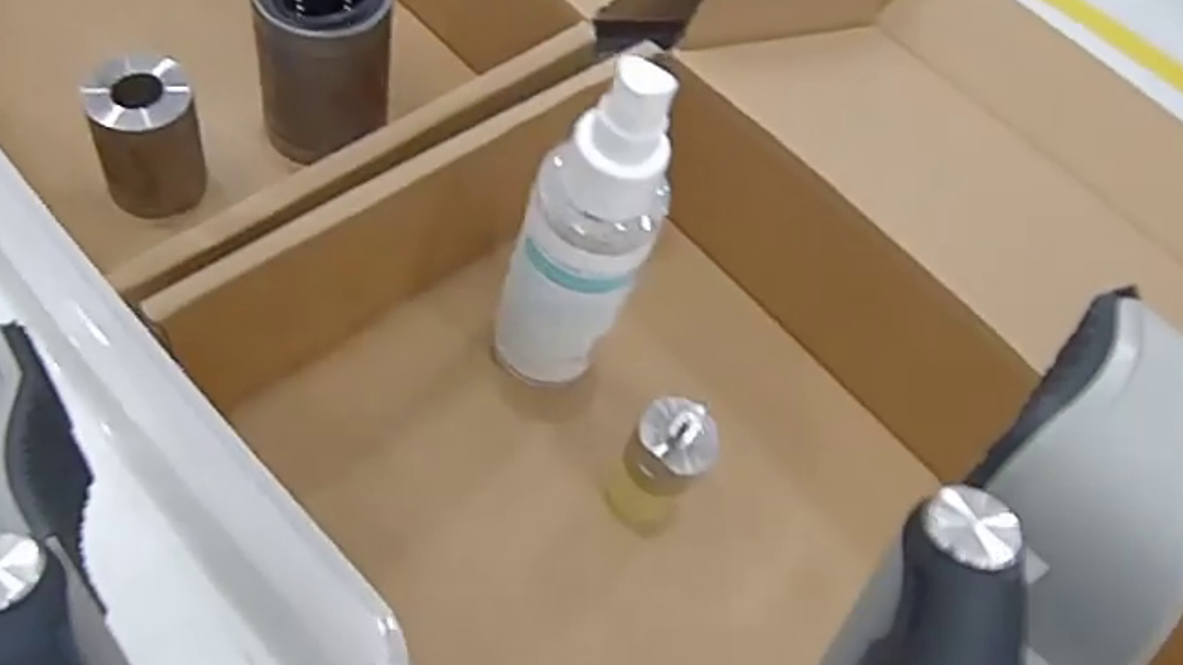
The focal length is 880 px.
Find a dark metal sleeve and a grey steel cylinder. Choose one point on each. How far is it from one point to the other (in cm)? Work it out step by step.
Dark metal sleeve: at (323, 50), depth: about 31.6 cm
Grey steel cylinder: at (142, 131), depth: about 30.4 cm
Offset in the image plane: about 6.7 cm
Depth offset = 31.6 - 30.4 = 1.2 cm
Total distance = sqrt(offset in the image plane^2 + depth offset^2) = sqrt(6.7^2 + 1.2^2) = 6.8 cm
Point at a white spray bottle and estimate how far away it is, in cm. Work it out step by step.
Position in the image: (585, 236)
Edge pixels: (530, 195), (653, 249)
Size in the image = sqrt((653 - 530)^2 + (249 - 195)^2) = 134 px
Real size: about 3.9 cm
Depth = focal length * real size / size in the image = 880 * 3.9 / 134 = 25.6 cm
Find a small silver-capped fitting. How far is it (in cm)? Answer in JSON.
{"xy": [666, 465], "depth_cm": 26.9}
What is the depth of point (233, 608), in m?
0.271
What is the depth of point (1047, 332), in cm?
30.0
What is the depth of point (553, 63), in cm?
32.7
